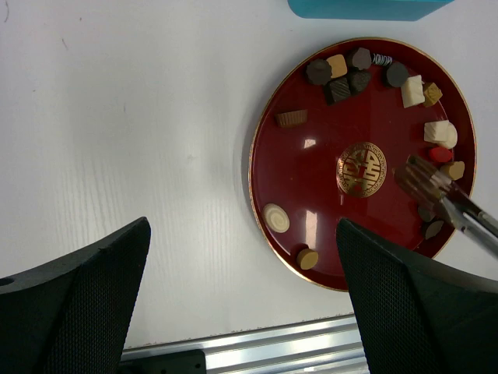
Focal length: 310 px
Q: To set a cup down right next to the gold emblem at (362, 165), which side of the image should it go on, left or right?
A: Right
Q: Scanning the camera image from right to left, does the gold emblem show up earlier than the gripper?
A: Yes
